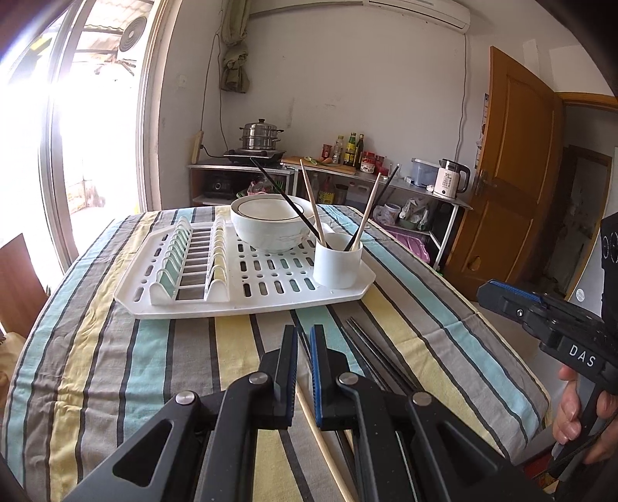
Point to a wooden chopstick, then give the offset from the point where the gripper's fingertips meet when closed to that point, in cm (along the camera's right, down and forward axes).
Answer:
[323, 444], offset (1.5, 11.4, 3.2)

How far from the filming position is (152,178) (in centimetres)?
114.3

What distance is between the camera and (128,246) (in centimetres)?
39.2

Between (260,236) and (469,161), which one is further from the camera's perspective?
(469,161)

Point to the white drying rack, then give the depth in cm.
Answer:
(247, 305), 29.4 cm

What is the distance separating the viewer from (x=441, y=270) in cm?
151.9

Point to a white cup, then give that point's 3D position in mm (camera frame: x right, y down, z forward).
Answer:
[338, 263], at (44, -10, 321)

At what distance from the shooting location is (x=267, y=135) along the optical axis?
4.486 ft

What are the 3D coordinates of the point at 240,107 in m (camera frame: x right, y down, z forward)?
(-0.521, -1.301, 1.514)

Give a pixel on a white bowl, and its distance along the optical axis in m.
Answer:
[270, 228], 0.358 m

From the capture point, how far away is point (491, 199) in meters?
1.18

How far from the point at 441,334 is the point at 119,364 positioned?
42.0 cm

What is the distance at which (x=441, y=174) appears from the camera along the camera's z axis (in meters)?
1.17

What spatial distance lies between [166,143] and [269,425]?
1539 mm

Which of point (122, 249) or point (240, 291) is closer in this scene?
point (240, 291)

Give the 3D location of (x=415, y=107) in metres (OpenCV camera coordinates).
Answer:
(0.798, -1.196, 1.304)

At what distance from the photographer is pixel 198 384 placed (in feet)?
0.65

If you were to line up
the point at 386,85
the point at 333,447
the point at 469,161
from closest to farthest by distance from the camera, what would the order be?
the point at 333,447 < the point at 386,85 < the point at 469,161

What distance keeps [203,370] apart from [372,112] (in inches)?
71.90

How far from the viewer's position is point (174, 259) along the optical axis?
33.4 centimetres

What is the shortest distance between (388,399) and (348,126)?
1824 millimetres
